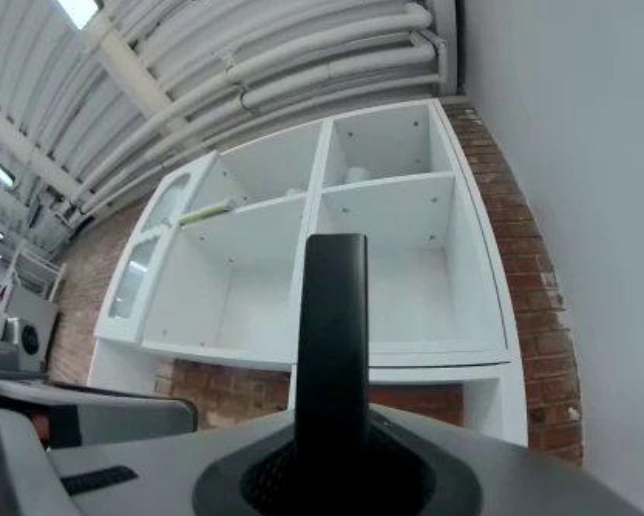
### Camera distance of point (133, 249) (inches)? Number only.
26.0

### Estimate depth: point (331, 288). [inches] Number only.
3.5

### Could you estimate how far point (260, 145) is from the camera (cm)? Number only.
72.1

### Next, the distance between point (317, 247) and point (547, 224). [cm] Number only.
78.9

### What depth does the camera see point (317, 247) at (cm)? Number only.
9.6

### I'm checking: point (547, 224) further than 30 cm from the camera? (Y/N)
Y

